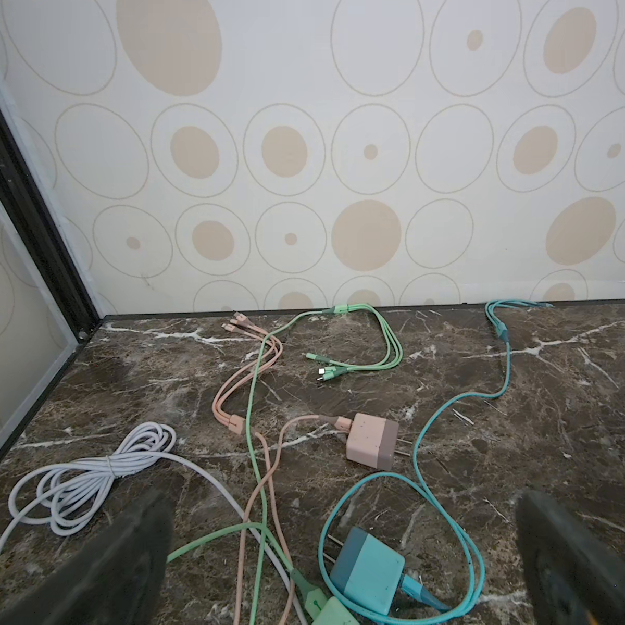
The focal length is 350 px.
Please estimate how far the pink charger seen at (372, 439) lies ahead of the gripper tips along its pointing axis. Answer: 18.9 centimeters
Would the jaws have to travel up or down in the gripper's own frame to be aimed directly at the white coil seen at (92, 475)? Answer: Down
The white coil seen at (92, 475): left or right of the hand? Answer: Left
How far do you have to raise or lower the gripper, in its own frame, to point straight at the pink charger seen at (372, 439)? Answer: Down by 16.6 centimeters
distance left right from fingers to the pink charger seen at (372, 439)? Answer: Right by 3.1 centimeters
